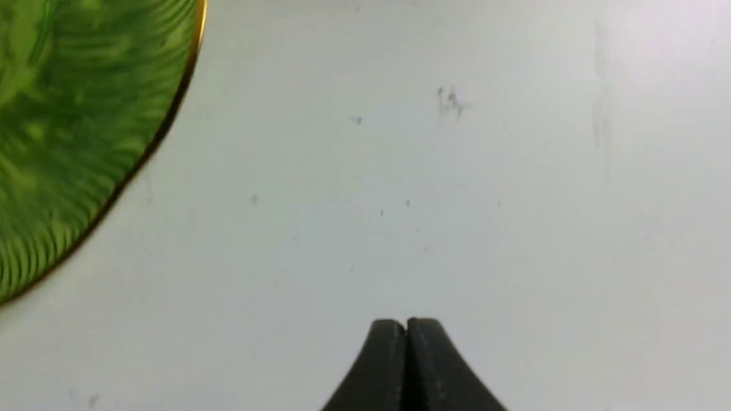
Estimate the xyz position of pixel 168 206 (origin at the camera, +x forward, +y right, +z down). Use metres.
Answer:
(0.250, -0.082, 0.000)

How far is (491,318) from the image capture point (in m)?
0.252

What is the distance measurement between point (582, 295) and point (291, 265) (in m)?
0.127

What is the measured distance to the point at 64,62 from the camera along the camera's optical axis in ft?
0.790

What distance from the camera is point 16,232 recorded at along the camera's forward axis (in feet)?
0.767

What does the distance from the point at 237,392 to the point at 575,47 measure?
205mm

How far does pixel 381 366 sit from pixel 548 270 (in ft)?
0.585

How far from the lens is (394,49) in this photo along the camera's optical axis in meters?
0.252

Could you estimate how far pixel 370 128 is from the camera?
252 millimetres

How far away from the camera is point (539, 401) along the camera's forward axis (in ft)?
0.830

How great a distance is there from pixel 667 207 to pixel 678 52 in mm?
68

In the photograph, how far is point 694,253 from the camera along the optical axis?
0.840 ft

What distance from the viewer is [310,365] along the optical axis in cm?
24.9

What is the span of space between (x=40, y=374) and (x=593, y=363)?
232mm

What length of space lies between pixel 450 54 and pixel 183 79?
0.369 ft

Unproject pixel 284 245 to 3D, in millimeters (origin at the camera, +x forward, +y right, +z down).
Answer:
(250, -34, 17)

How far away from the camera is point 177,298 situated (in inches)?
9.82

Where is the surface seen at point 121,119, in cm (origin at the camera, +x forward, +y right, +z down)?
(24.2, -9.8, -3.5)
